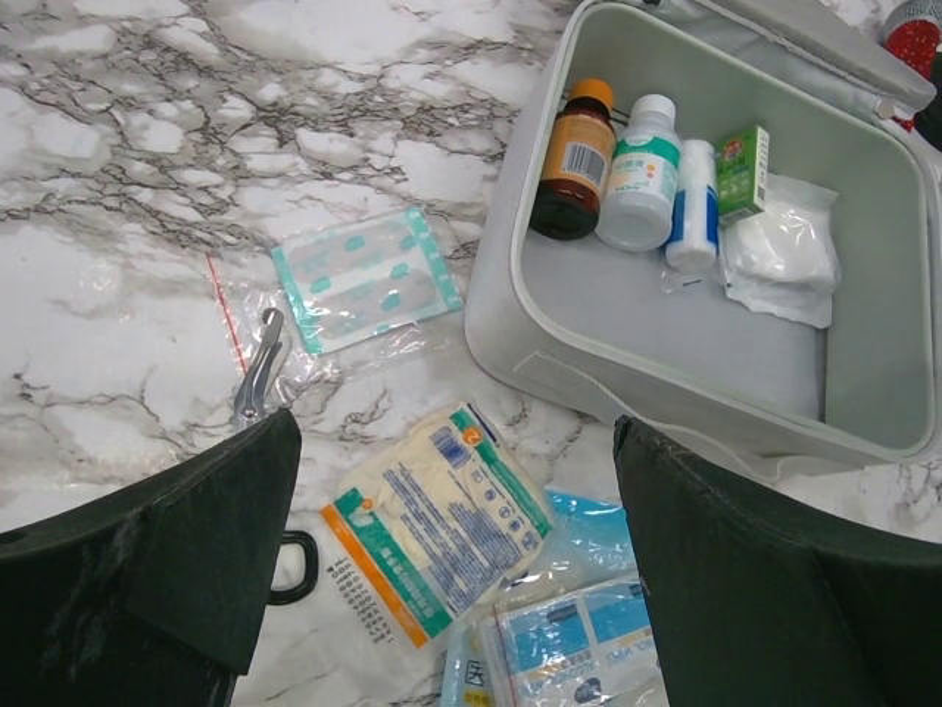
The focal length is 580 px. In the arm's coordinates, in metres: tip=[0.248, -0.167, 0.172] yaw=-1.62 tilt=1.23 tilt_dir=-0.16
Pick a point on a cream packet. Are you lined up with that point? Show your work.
Cream packet: at (434, 522)
Going straight down, the gripper lands at: (373, 496)
Error right in the image ≈ 0.031 m
Error up in the image ≈ -0.013 m
Image right, in the arm's axes = (cos(yaw), sin(yaw)) = (cos(-1.62), sin(-1.62)) = (-0.049, -0.999)
Image up, in the arm's axes = (-sin(yaw), cos(yaw)) = (0.999, -0.049)
Move = error right * image right + error up * image up = 0.031 * (-0.049, -0.999) + (-0.013) * (0.999, -0.049) = (-0.015, -0.030) m
Target = tip + move = (0.248, -0.167) + (-0.015, -0.030) = (0.233, -0.197) m
Distance to move = sqrt((-0.015)^2 + (-0.030)^2) = 0.034 m
Lined up (within 0.02 m)? 0.034 >= 0.02, so no
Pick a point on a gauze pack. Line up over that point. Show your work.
Gauze pack: at (780, 257)
Going straight down, the gripper lands at: (373, 496)
Error right in the image ≈ 0.256 m
Error up in the image ≈ 0.160 m
Image right, in the arm's axes = (cos(yaw), sin(yaw)) = (cos(-1.62), sin(-1.62)) = (-0.049, -0.999)
Image up, in the arm's axes = (-sin(yaw), cos(yaw)) = (0.999, -0.049)
Move = error right * image right + error up * image up = 0.256 * (-0.049, -0.999) + 0.160 * (0.999, -0.049) = (0.147, -0.264) m
Target = tip + move = (0.248, -0.167) + (0.147, -0.264) = (0.395, -0.431) m
Distance to move = sqrt(0.147^2 + (-0.264)^2) = 0.302 m
Lined up before the move (within 0.02 m)? 0.302 >= 0.02, so no
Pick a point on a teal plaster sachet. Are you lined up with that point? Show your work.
Teal plaster sachet: at (361, 280)
Going straight down, the gripper lands at: (373, 496)
Error right in the image ≈ -0.014 m
Error up in the image ≈ 0.115 m
Image right, in the arm's axes = (cos(yaw), sin(yaw)) = (cos(-1.62), sin(-1.62)) = (-0.049, -0.999)
Image up, in the arm's axes = (-sin(yaw), cos(yaw)) = (0.999, -0.049)
Move = error right * image right + error up * image up = -0.014 * (-0.049, -0.999) + 0.115 * (0.999, -0.049) = (0.116, 0.008) m
Target = tip + move = (0.248, -0.167) + (0.116, 0.008) = (0.364, -0.159) m
Distance to move = sqrt(0.116^2 + 0.008^2) = 0.116 m
Lined up (within 0.02 m)? 0.116 >= 0.02, so no
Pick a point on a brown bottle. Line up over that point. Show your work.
Brown bottle: at (571, 153)
Going straight down, the gripper lands at: (373, 496)
Error right in the image ≈ 0.094 m
Error up in the image ≈ 0.186 m
Image right, in the arm's axes = (cos(yaw), sin(yaw)) = (cos(-1.62), sin(-1.62)) = (-0.049, -0.999)
Image up, in the arm's axes = (-sin(yaw), cos(yaw)) = (0.999, -0.049)
Move = error right * image right + error up * image up = 0.094 * (-0.049, -0.999) + 0.186 * (0.999, -0.049) = (0.181, -0.103) m
Target = tip + move = (0.248, -0.167) + (0.181, -0.103) = (0.429, -0.270) m
Distance to move = sqrt(0.181^2 + (-0.103)^2) = 0.208 m
Lined up before the move (within 0.02 m)? 0.208 >= 0.02, so no
